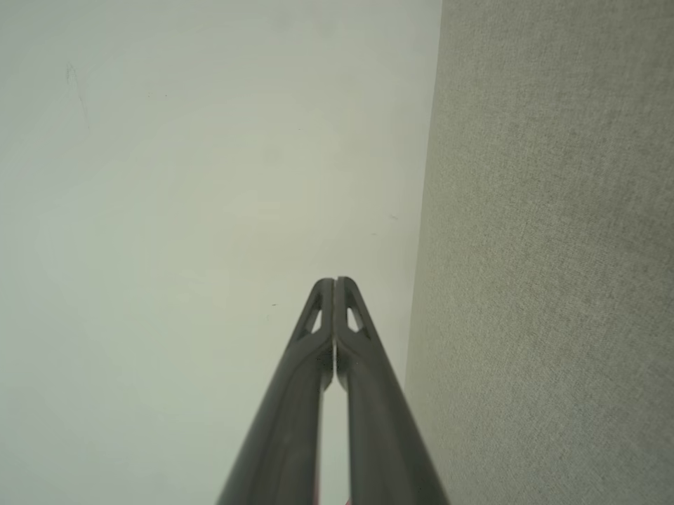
What distance separates the spot at (585, 362) from the camera? (in centimetres) Roughly is fine.
=> ~17 cm
How far is the spot at (532, 158) from where the picture was taken? (in centimetres) Roughly is fine.
=> ~21 cm
What depth does the camera see the spot at (609, 305) at? (in centimetres) Roughly is fine.
=> ~16 cm
i need the depth for the spot at (604, 287)
(in centimetres) Roughly is fine.
=> ~16 cm
What's the distance to the spot at (545, 78) from the camera position? (in centimetres) Roughly is fine.
=> ~20 cm
What's the distance from my viewpoint to the spot at (626, 444)? (in centimetres) Roughly is fine.
=> ~15 cm
Guess how far the spot at (465, 254) is from the lens. (in centimetres) Roughly is fine.
=> ~31 cm
